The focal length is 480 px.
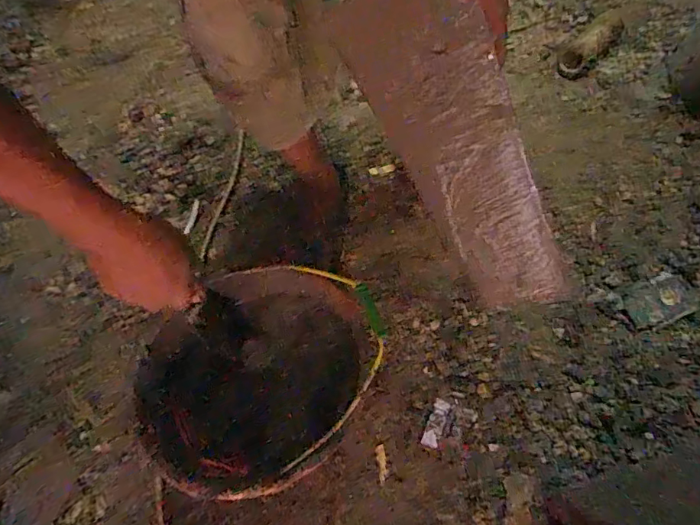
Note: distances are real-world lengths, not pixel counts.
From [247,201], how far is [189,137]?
20.1 centimetres

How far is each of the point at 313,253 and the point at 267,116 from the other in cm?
31.0

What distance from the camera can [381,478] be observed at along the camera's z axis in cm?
75.7

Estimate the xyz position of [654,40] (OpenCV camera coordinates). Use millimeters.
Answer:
(648, -472, 983)

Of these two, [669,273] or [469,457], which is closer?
[469,457]

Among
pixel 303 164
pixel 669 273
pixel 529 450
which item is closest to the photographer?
pixel 529 450

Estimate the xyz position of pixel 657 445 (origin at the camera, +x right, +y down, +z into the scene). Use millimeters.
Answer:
(485, 288, 711)

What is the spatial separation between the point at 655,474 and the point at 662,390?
5.41 inches

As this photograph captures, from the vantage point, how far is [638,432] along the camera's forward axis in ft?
2.38

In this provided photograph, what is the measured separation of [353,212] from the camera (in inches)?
37.52

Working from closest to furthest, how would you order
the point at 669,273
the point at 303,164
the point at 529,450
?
the point at 529,450 < the point at 669,273 < the point at 303,164

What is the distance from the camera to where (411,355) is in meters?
0.82

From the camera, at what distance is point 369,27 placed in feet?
3.06

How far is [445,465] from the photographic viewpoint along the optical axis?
0.74 metres

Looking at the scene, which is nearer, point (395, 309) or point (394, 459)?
point (394, 459)

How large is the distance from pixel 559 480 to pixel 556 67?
2.674 feet

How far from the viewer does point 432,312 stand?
847 millimetres

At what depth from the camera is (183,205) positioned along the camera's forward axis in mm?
980

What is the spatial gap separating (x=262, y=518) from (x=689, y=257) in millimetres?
890

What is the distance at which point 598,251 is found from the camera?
2.851 feet

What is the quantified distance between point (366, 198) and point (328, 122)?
18.7cm

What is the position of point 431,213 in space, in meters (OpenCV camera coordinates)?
(0.157, -0.094, 0.913)
